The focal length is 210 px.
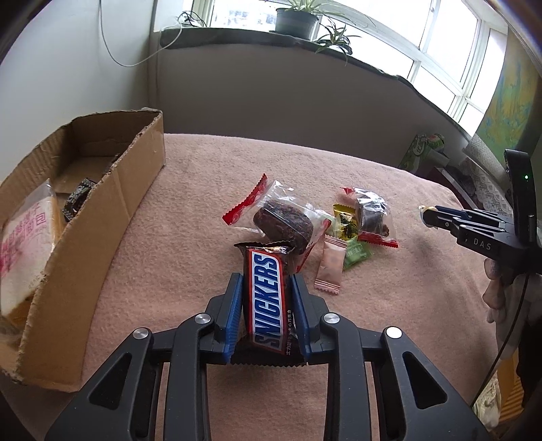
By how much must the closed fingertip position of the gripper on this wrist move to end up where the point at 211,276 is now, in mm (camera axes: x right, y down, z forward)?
(-39, 2, 12)

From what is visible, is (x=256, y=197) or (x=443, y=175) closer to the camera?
(x=256, y=197)

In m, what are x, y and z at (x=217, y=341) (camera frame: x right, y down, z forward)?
(-0.019, 0.044, 0.069)

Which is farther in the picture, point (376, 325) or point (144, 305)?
point (376, 325)

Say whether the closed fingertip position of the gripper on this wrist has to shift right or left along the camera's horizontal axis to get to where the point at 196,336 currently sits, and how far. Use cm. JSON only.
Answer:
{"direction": "left", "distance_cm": 2.6}

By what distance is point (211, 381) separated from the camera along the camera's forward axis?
0.309ft

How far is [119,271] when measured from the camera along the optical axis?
12.6 cm

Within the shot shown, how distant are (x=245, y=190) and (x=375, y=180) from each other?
0.20 metres

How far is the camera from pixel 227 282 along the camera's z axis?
0.467 feet

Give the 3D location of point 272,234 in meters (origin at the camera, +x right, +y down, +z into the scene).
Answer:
(0.004, 0.006, 0.148)

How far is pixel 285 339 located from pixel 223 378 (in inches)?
1.97

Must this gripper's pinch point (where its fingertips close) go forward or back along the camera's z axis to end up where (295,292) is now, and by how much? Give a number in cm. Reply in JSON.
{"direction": "back", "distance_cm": 3.1}

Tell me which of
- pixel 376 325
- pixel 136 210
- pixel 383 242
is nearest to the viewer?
pixel 376 325

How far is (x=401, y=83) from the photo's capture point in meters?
0.54

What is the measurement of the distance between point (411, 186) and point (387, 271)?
0.23 meters

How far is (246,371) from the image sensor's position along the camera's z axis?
103 mm

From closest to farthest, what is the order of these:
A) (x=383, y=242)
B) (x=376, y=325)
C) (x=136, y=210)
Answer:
(x=376, y=325) → (x=136, y=210) → (x=383, y=242)

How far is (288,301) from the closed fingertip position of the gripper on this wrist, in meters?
0.03

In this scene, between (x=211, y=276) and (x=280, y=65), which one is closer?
(x=211, y=276)

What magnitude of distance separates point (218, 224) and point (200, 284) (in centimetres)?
5.7

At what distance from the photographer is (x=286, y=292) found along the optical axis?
0.11m

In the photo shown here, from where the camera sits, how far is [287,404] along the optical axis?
0.301 feet

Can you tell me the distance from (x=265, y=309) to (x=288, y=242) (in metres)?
0.06

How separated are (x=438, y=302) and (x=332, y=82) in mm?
692

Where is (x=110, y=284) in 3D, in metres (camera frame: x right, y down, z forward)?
(-0.115, 0.043, 0.117)

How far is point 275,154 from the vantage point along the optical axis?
0.26 metres

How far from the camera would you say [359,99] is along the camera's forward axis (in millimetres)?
603
